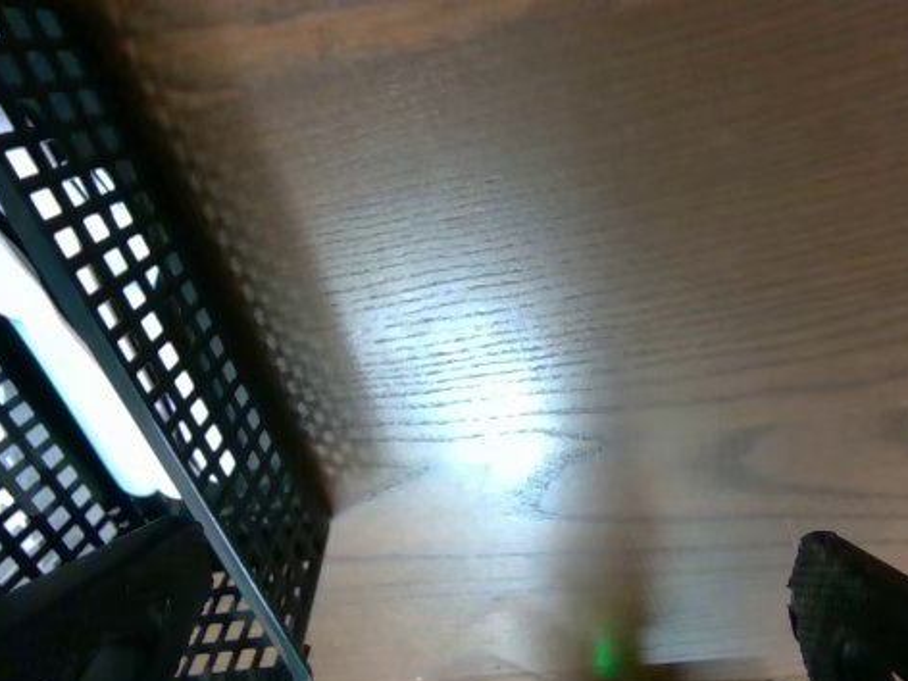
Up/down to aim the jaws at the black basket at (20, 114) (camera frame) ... Up.
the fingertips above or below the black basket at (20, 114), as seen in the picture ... Below.
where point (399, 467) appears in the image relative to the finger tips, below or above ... Above.
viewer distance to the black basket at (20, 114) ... 7.0 in.
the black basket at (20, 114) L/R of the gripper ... Left.
